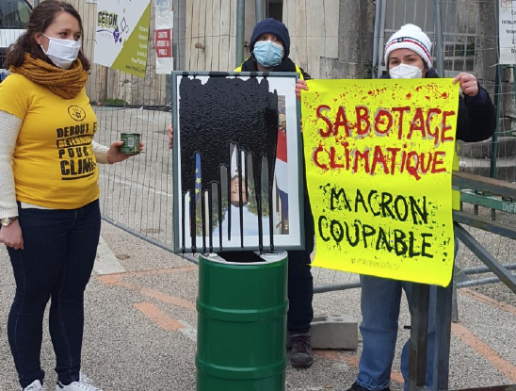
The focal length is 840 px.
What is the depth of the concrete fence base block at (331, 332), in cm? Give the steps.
Edges: (310, 332), (358, 332)
Physical size ≈ 27.1 cm
Size in the image = 358 - 310 = 48 px
Depth = focal length × physical size / size in the image = 840 × 27.1 / 48 = 474.2 cm
